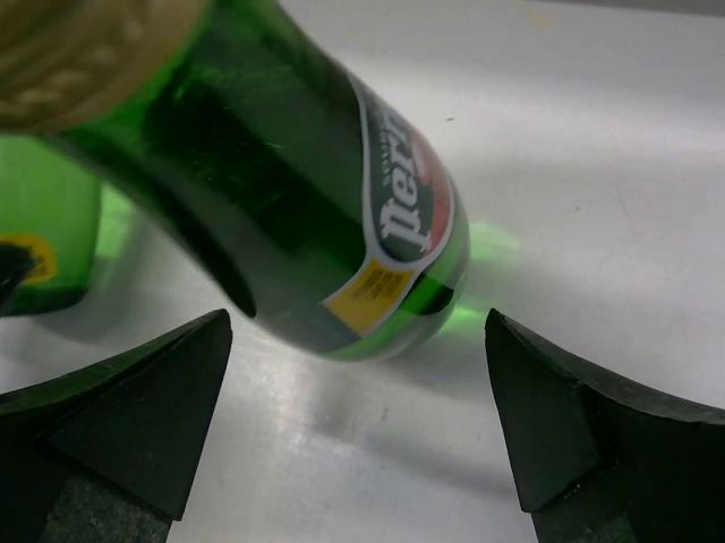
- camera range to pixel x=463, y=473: 18 cm
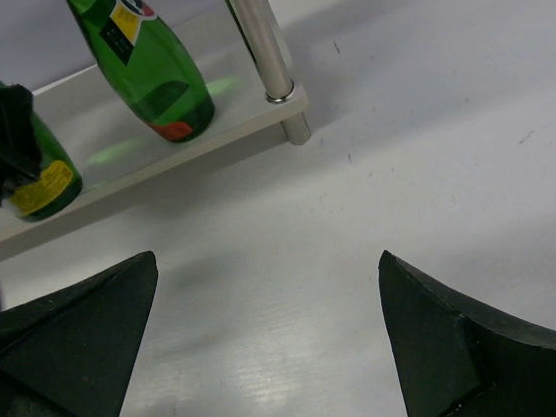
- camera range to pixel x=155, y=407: 32 cm
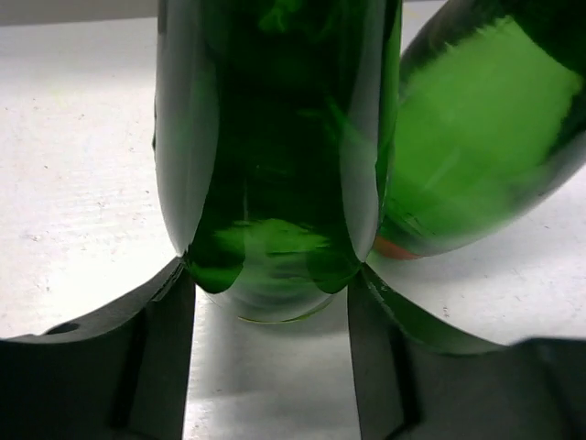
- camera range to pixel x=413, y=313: 9 cm
